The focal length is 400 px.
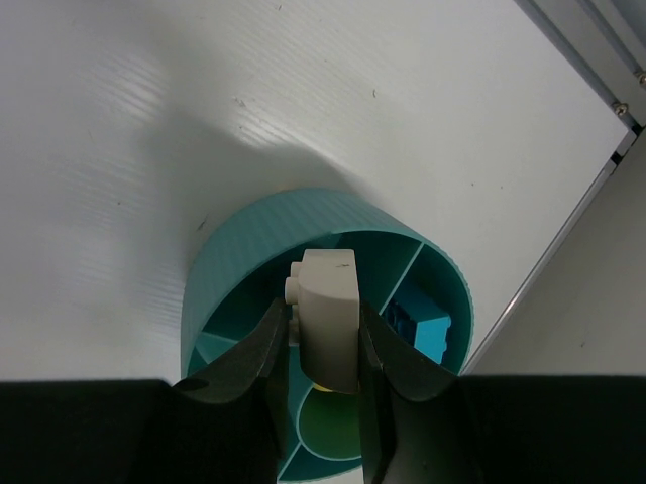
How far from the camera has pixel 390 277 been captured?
7.45 inches

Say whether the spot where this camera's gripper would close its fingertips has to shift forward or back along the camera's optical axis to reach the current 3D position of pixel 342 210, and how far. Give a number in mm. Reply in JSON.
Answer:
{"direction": "forward", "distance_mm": 38}

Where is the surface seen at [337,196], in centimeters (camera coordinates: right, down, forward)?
(0.4, -2.8, 22.3)

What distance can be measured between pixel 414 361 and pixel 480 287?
0.910 feet

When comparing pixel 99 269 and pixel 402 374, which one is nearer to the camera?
pixel 402 374

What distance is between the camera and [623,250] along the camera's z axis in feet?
1.161

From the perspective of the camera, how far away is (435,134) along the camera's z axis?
0.869ft

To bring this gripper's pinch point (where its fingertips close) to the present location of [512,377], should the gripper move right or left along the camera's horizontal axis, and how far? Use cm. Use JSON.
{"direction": "right", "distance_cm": 1.8}

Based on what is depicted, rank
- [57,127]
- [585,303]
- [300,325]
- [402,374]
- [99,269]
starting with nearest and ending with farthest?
[402,374] → [300,325] → [57,127] → [99,269] → [585,303]

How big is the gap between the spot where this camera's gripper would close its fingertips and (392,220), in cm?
6.4

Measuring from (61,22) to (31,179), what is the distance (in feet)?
0.251

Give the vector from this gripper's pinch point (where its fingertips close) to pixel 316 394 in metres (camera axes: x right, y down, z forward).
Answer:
(-0.004, 0.054, 0.054)

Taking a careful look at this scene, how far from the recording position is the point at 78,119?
0.639 feet

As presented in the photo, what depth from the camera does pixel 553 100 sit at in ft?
0.938

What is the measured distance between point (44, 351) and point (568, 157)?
0.392 metres

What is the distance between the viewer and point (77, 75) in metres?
0.188

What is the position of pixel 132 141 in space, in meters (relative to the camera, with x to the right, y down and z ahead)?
(-0.104, -0.055, 0.207)

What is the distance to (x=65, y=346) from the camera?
23.8cm

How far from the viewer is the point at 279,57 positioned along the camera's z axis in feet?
0.704

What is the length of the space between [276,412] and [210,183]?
18.2 cm

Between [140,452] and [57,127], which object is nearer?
[140,452]

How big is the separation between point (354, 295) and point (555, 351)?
33.9 centimetres

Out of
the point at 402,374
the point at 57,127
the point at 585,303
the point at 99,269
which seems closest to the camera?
the point at 402,374

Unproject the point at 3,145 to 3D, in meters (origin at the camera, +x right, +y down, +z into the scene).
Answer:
(-0.157, -0.049, 0.189)

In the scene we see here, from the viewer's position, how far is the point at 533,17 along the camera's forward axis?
0.259 meters

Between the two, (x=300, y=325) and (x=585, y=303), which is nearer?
(x=300, y=325)

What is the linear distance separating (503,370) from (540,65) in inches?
11.42
